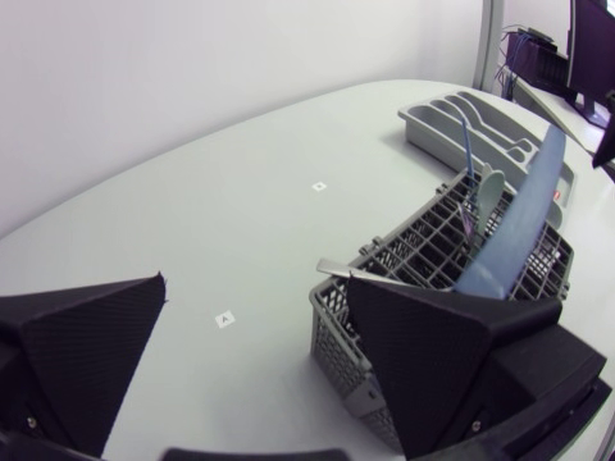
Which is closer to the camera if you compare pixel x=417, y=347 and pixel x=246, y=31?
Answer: pixel x=417, y=347
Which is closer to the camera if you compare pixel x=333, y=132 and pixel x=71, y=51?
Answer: pixel x=71, y=51
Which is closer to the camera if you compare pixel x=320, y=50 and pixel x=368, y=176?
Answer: pixel x=368, y=176
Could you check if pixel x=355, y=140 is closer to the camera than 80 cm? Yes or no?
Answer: yes
